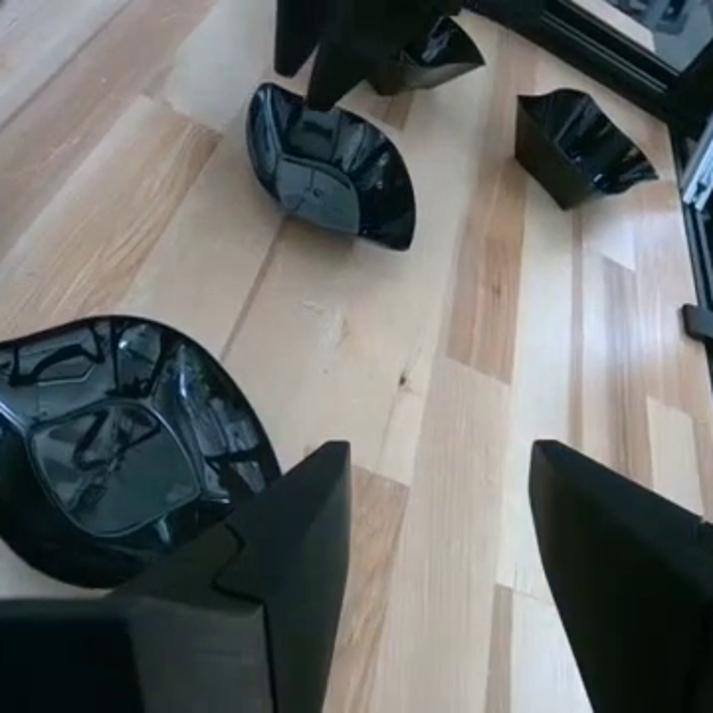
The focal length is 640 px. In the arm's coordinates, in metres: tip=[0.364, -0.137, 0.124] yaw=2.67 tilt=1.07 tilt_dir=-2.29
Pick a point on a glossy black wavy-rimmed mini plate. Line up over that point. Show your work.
Glossy black wavy-rimmed mini plate: pixel (107, 442)
Where the gripper would land: (254, 656)
Gap right in the image: about -0.059 m
Gap up in the image: about 0.048 m
Image right, in the arm's axes = (cos(yaw), sin(yaw)) = (cos(2.67), sin(2.67)) = (-0.891, 0.454)
Image up, in the arm's axes = (-sin(yaw), cos(yaw)) = (-0.454, -0.891)
Move = gap right * image right + gap up * image up = -0.059 * (-0.891, 0.454) + 0.048 * (-0.454, -0.891) = (0.031, -0.070) m
New position = tip + move = (0.364, -0.137) + (0.031, -0.070) = (0.395, -0.207) m
Distance to move = sqrt(0.031^2 + (-0.070)^2) = 0.077 m
Lined up before moving (within 0.02 m)? 0.077 >= 0.02, so no
